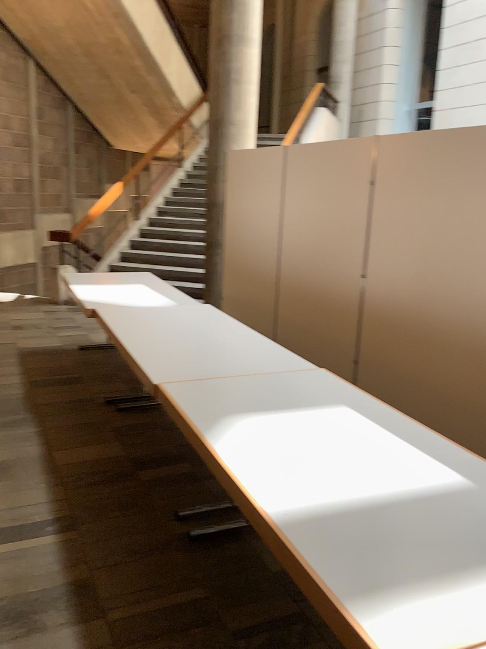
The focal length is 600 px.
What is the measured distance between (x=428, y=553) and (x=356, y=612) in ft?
0.96

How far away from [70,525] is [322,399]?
4.37 feet

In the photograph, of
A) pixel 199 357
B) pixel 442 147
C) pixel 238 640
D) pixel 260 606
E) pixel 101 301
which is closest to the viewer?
pixel 238 640

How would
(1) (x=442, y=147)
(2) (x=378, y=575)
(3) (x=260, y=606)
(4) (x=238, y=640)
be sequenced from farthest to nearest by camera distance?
(1) (x=442, y=147) → (3) (x=260, y=606) → (4) (x=238, y=640) → (2) (x=378, y=575)

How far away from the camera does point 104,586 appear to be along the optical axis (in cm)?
238

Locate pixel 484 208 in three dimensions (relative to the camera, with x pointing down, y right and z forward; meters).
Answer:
(-0.58, 1.22, 3.00)

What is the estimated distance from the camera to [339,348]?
4.32m

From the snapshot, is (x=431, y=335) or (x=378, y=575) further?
(x=431, y=335)

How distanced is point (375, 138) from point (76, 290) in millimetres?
2467

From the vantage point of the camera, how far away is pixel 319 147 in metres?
4.42

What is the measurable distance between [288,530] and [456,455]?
0.75 metres

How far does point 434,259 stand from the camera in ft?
11.0

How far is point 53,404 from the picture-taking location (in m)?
4.25

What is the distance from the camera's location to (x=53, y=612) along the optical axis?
2.23m

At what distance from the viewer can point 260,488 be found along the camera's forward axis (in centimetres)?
174

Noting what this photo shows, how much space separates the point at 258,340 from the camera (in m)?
3.46

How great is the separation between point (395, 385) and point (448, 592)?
2.51m

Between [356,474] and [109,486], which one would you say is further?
[109,486]

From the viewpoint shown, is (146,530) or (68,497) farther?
(68,497)

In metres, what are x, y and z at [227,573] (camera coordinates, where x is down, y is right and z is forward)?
(1.04, -0.07, 2.49)

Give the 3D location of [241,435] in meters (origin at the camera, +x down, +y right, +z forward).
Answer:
(0.39, -0.01, 2.09)

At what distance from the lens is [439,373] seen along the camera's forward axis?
11.1 feet

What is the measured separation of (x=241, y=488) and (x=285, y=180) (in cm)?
357
